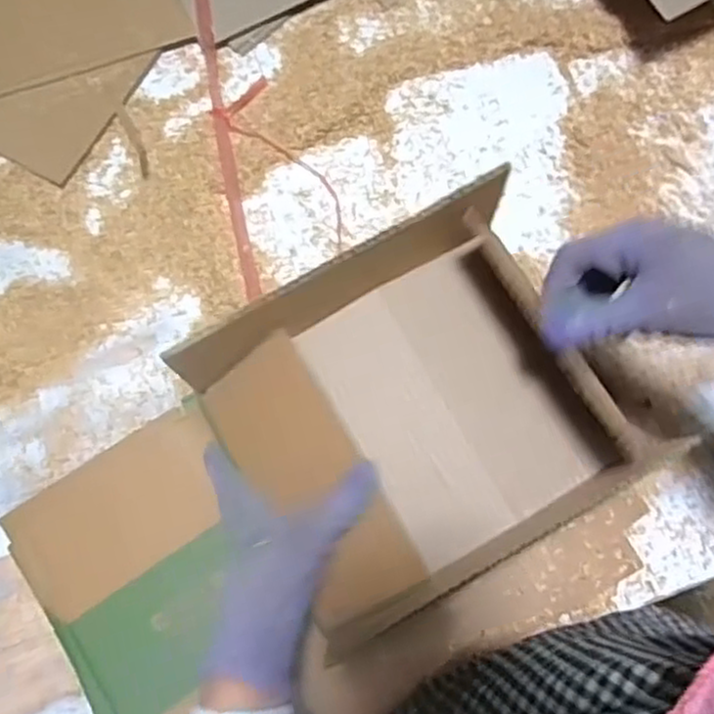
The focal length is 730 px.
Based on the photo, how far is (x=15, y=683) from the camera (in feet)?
2.02

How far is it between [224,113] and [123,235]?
0.16 meters

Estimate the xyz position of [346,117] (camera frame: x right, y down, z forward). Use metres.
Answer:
(-0.010, -0.235, 0.712)

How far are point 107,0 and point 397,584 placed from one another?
0.66 metres

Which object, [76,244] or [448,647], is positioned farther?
[76,244]

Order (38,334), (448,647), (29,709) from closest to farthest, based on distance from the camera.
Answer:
1. (448,647)
2. (29,709)
3. (38,334)

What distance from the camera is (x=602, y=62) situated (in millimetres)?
728

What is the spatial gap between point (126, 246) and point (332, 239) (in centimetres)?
19.9

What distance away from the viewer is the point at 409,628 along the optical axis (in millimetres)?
538

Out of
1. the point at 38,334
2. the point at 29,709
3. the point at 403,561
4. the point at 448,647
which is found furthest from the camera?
the point at 38,334

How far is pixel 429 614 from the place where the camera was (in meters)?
0.54

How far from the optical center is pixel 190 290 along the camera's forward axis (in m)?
0.69

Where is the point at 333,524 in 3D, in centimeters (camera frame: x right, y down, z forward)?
(-1.4, 10.1, 43.7)

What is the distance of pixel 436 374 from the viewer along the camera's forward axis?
499mm

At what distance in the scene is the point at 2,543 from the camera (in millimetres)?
637

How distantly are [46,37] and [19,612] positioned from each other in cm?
56.4

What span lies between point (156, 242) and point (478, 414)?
374 millimetres

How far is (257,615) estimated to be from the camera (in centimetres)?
40.5

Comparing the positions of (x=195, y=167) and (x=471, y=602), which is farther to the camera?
(x=195, y=167)

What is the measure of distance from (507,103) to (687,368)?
31.1cm

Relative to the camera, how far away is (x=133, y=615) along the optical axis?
0.56 meters

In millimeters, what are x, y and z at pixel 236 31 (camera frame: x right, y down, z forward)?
(-125, -337, 753)
